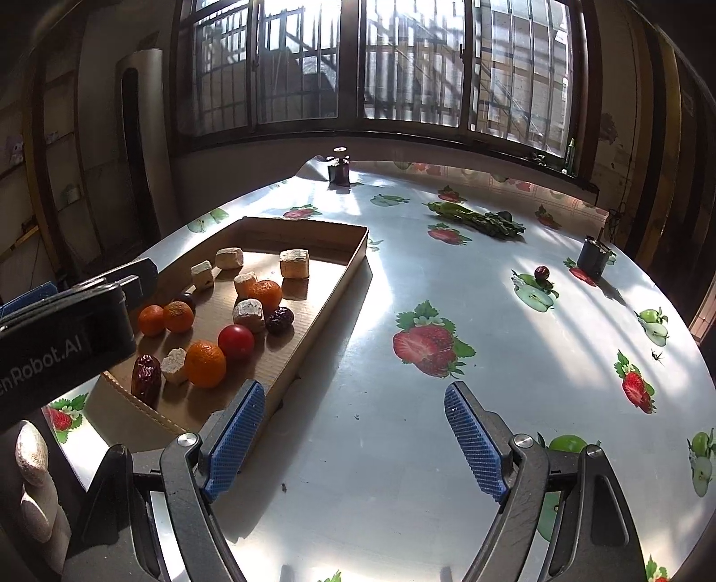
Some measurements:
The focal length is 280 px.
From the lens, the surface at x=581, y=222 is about 51.2 cm away.
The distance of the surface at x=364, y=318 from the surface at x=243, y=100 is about 195.2 cm.
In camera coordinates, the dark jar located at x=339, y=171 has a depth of 65.4 cm.
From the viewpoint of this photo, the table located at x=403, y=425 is 17.4 cm away.
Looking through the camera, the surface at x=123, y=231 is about 130.7 cm away.
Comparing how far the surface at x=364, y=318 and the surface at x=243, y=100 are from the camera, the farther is the surface at x=243, y=100.
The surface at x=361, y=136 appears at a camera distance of 117.5 cm.
